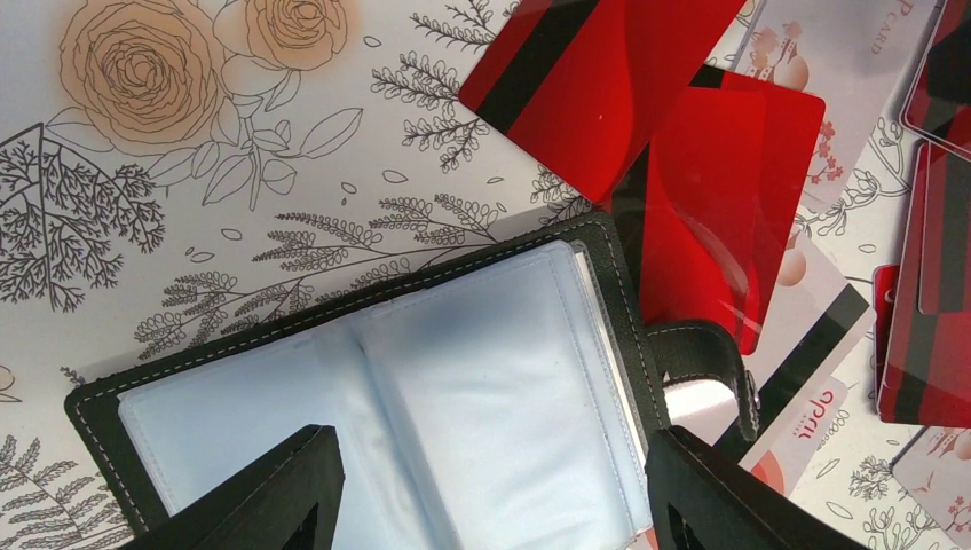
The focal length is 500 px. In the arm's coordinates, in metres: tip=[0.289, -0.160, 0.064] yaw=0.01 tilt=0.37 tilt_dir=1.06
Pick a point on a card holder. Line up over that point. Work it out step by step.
Card holder: at (476, 371)
Where the gripper would land: (466, 379)
Error right in the picture ≈ 0.003 m
Error up in the picture ≈ 0.002 m
Picture right, in the arm's axes = (cos(yaw), sin(yaw)) = (cos(0.01), sin(0.01)) = (1.000, 0.010)
Picture up, in the arm's axes = (-sin(yaw), cos(yaw)) = (-0.010, 1.000)
Move = error right * picture right + error up * picture up = 0.003 * (1.000, 0.010) + 0.002 * (-0.010, 1.000) = (0.003, 0.002) m
New position = tip + move = (0.289, -0.160) + (0.003, 0.002) = (0.292, -0.158) m
Distance to move = sqrt(0.003^2 + 0.002^2) = 0.004 m
Lined up before the move (within 0.02 m)? 0.004 < 0.02, so yes
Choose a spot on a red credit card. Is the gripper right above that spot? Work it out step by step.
Red credit card: at (575, 85)
Where the gripper would land: (466, 379)
Error right in the picture ≈ 0.035 m
Error up in the picture ≈ 0.083 m
Picture right, in the arm's axes = (cos(yaw), sin(yaw)) = (cos(0.01), sin(0.01)) = (1.000, 0.010)
Picture up, in the arm's axes = (-sin(yaw), cos(yaw)) = (-0.010, 1.000)
Move = error right * picture right + error up * picture up = 0.035 * (1.000, 0.010) + 0.083 * (-0.010, 1.000) = (0.034, 0.083) m
New position = tip + move = (0.289, -0.160) + (0.034, 0.083) = (0.323, -0.077) m
Distance to move = sqrt(0.034^2 + 0.083^2) = 0.090 m
Lined up (within 0.02 m)? 0.090 >= 0.02, so no
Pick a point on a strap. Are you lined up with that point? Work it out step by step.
Strap: at (693, 346)
Where the gripper would land: (466, 379)
Error right in the picture ≈ 0.071 m
Error up in the picture ≈ 0.004 m
Picture right, in the arm's axes = (cos(yaw), sin(yaw)) = (cos(0.01), sin(0.01)) = (1.000, 0.010)
Picture up, in the arm's axes = (-sin(yaw), cos(yaw)) = (-0.010, 1.000)
Move = error right * picture right + error up * picture up = 0.071 * (1.000, 0.010) + 0.004 * (-0.010, 1.000) = (0.071, 0.005) m
New position = tip + move = (0.289, -0.160) + (0.071, 0.005) = (0.360, -0.155) m
Distance to move = sqrt(0.071^2 + 0.005^2) = 0.071 m
Lined up (within 0.02 m)? 0.071 >= 0.02, so no
